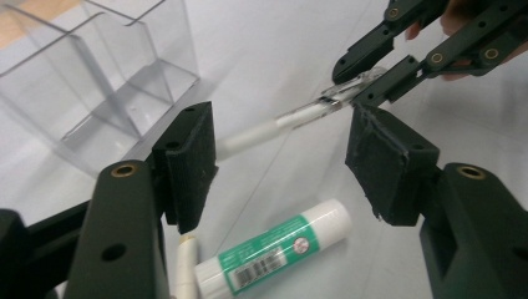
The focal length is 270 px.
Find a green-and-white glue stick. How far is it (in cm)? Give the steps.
Position in the image: (280, 248)
Opposite edges: (264, 232), (282, 269)
Span in pixels = sqrt((282 - 264)^2 + (269 - 232)^2) = 41 px
Actual span ≈ 2.3 cm
Distance = focal length * actual span / span in pixels = 270 * 2.3 / 41 = 15.1 cm
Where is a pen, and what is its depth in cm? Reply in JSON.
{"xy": [293, 117], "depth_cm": 15.2}
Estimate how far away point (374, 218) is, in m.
0.191
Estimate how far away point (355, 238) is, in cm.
18.3
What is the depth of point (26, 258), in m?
0.062
